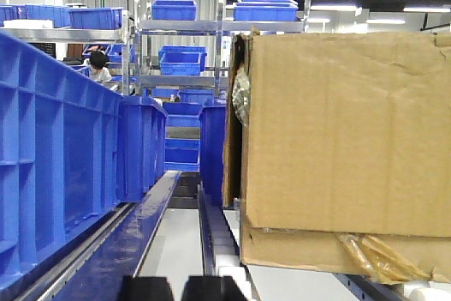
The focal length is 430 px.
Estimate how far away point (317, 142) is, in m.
0.341
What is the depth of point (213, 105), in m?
0.663
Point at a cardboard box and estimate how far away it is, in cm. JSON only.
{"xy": [343, 150], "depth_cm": 33.9}
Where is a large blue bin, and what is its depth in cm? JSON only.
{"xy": [2, 188], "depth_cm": 28.2}
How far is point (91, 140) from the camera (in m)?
0.483
